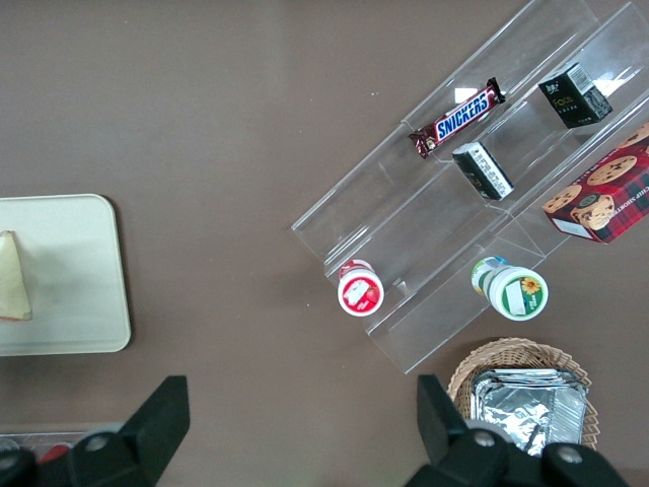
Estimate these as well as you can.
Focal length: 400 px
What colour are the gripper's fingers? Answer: The gripper's fingers are black.
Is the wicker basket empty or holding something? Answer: It is holding a foil-wrapped item.
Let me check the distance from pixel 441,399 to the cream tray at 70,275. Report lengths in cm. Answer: 68.9 centimetres
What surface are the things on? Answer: A plain brownish-grey tabletop
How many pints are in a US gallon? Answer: 8 pints
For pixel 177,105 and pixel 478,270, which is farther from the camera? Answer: Pixel 177,105
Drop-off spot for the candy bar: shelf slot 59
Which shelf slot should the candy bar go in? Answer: Shelf slot 59
